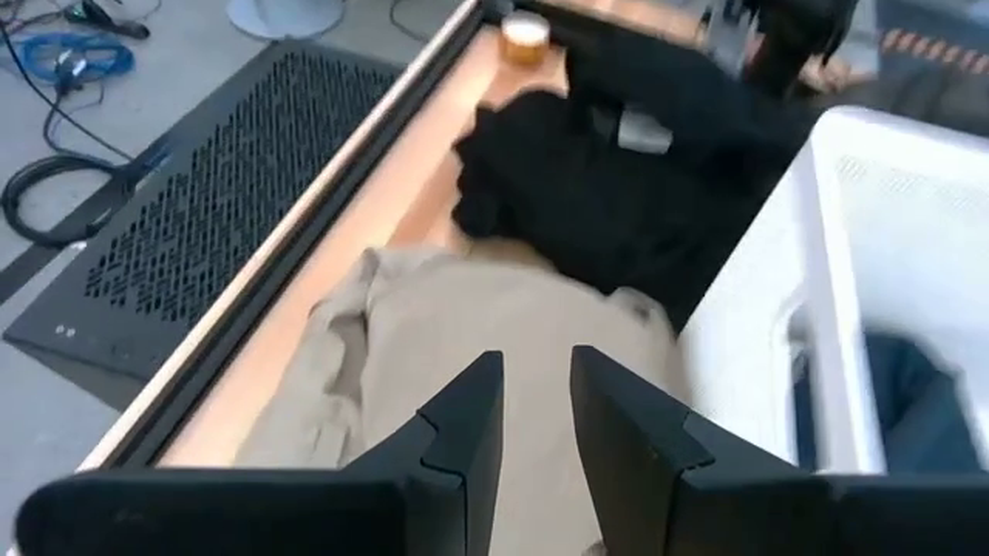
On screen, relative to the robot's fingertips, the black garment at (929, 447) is lower.
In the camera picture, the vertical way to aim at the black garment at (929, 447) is down.
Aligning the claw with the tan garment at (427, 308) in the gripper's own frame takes 63 mm to the left and 84 mm down.
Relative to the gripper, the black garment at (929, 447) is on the right.
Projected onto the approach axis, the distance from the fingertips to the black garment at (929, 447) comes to 164 mm.
